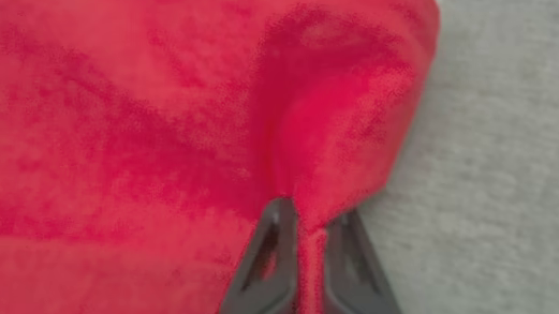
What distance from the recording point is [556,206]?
0.297 feet

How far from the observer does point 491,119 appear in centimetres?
10.5

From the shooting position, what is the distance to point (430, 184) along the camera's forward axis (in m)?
0.099

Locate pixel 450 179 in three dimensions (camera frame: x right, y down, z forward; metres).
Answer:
(0.033, 0.004, 0.098)

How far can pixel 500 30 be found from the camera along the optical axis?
0.121 metres

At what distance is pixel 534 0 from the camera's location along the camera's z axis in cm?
12.6

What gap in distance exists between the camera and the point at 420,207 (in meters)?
0.096

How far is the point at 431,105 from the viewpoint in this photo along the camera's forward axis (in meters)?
0.111

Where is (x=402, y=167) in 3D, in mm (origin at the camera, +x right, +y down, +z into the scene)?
(24, 2, 102)

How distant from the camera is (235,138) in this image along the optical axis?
0.105m

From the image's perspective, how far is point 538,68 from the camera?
0.368 feet
